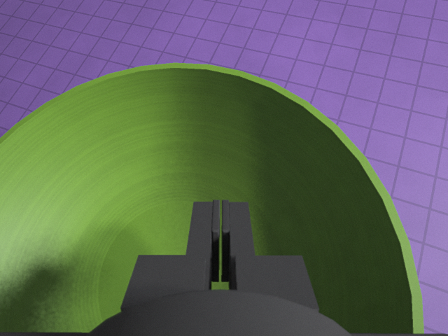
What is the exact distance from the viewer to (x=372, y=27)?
0.663 feet

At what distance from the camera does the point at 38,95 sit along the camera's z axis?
0.716ft

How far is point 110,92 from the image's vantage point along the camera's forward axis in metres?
0.152

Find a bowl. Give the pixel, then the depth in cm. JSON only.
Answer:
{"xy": [172, 153], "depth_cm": 16.9}

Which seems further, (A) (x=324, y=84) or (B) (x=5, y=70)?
(B) (x=5, y=70)

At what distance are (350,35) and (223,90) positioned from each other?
0.367ft

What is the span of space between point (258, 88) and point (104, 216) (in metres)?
0.107

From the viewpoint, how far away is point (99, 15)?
0.794 feet

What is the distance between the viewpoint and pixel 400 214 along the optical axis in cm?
15.5

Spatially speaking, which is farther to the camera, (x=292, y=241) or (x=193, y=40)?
(x=193, y=40)

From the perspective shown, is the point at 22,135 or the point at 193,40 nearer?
the point at 22,135

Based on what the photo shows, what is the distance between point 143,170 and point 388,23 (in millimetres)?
183

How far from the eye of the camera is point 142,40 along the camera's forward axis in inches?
8.88

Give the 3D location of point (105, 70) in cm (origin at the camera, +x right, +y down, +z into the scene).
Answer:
(-8.4, -6.9, 21.9)

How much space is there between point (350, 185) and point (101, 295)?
0.426 ft

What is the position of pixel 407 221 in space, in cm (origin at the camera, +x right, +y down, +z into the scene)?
(9.2, 2.7, 15.3)

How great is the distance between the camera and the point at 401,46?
19.3 cm

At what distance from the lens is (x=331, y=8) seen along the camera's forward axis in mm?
213
